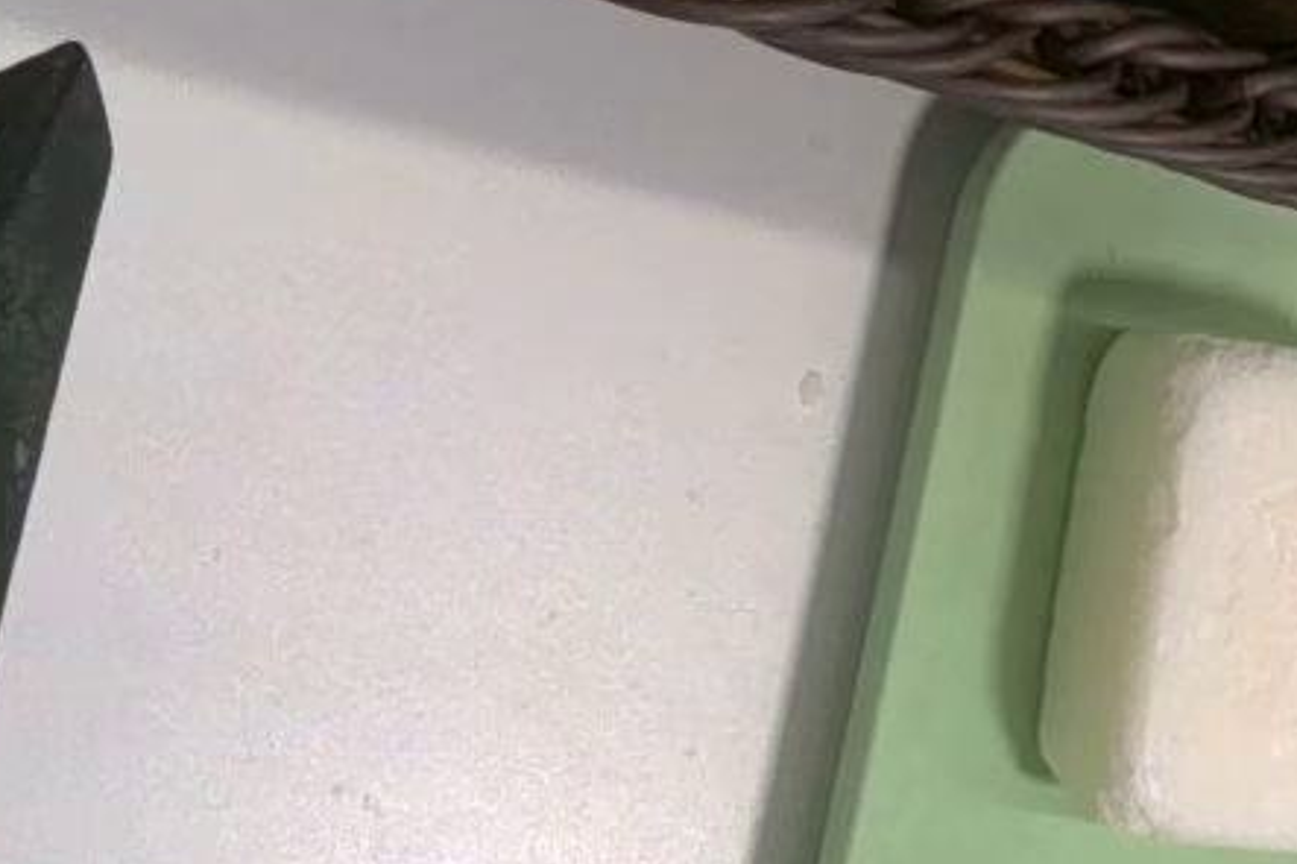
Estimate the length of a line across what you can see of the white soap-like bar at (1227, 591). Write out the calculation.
True size ≈ 8.3 cm
Edges: (1194, 842), (1260, 346)
Size in the image = √((1260 - 1194)² + (842 - 346)²) = 500 px
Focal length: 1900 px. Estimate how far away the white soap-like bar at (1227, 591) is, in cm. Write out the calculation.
Distance from the camera = focal length × true size / size in the image = 1900 × 8.3 / 500 = 31.5 cm
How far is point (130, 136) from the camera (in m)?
0.27
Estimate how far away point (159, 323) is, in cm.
27.2
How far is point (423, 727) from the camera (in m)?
0.29
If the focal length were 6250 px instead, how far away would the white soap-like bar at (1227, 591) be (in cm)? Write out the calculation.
Distance from the camera = focal length × true size / size in the image = 6250 × 8.3 / 500 = 103.8 cm
